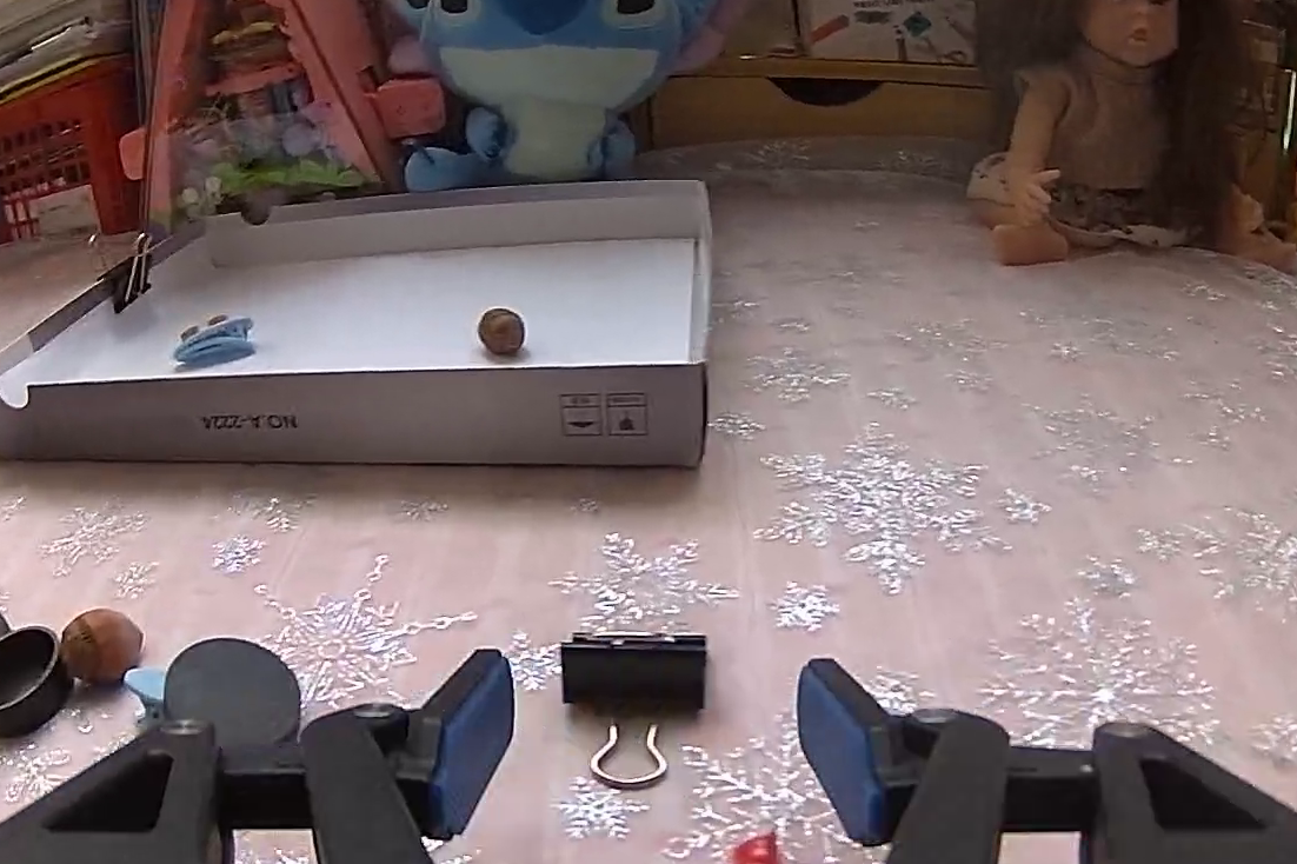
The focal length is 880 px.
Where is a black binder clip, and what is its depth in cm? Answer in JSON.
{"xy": [618, 675], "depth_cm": 19.2}
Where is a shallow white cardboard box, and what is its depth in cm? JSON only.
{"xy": [364, 297], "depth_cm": 41.1}
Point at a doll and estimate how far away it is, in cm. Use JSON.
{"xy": [1116, 68], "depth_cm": 43.3}
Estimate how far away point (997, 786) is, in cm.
7.7
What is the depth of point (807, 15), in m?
0.528
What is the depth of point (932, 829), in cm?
7.0
